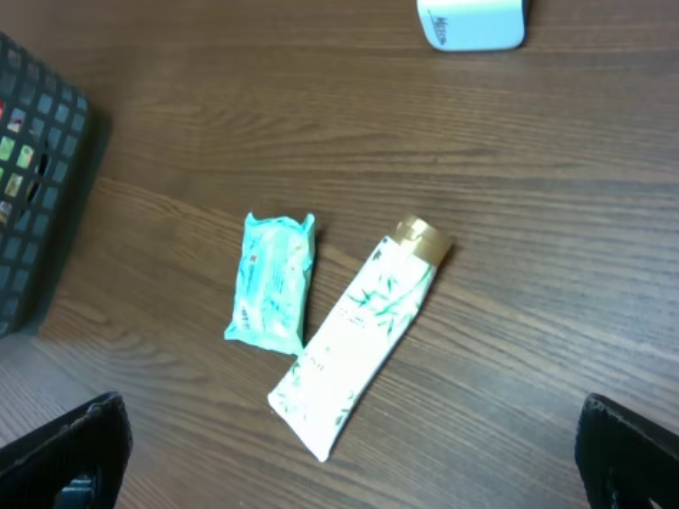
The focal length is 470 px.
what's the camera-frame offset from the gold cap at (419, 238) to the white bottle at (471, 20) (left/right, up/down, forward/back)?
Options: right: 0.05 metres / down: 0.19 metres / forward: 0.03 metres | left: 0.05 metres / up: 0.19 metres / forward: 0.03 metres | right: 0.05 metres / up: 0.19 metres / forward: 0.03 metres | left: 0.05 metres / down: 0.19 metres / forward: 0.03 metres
right: 0.05 metres / up: 0.19 metres / forward: 0.03 metres
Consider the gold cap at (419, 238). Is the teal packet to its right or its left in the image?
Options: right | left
left
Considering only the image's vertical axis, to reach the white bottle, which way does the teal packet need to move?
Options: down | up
up
